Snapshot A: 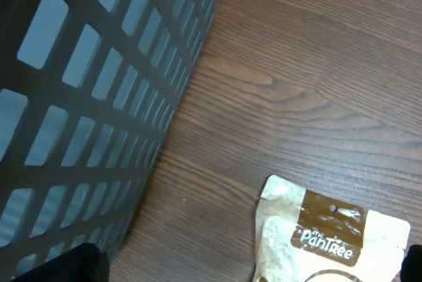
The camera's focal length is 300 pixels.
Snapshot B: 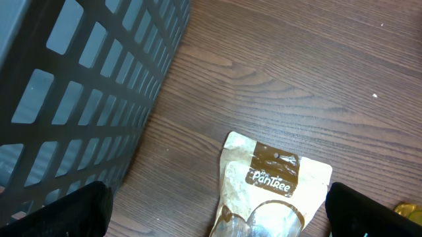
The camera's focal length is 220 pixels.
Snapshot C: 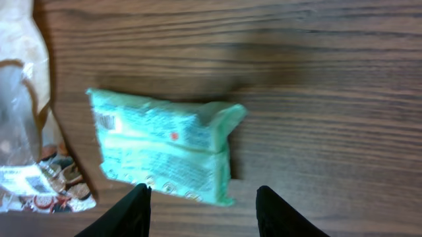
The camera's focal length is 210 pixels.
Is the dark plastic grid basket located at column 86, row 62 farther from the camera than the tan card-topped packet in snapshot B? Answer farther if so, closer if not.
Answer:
Closer
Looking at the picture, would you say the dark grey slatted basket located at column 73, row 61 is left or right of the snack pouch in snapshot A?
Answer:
Left
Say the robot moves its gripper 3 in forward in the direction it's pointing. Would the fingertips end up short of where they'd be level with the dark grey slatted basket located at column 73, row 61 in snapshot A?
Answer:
No
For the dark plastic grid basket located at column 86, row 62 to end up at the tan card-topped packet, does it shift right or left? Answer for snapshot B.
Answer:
Right
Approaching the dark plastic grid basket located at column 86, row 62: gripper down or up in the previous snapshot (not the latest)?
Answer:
Up
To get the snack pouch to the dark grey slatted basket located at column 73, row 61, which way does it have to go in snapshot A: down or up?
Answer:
Up
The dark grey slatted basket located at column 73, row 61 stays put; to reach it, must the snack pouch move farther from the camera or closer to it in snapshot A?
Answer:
Closer
